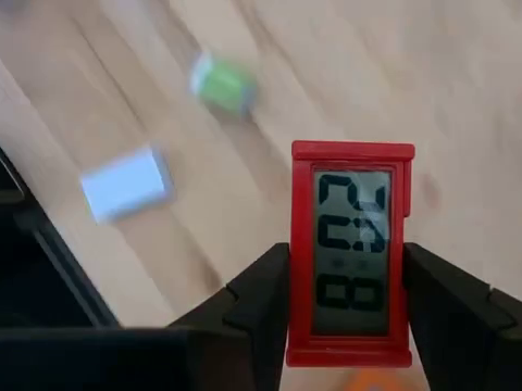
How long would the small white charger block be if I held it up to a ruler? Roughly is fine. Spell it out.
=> Six centimetres.
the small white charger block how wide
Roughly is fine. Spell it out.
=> Four centimetres.
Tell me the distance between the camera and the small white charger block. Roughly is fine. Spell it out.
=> Twenty-five centimetres.
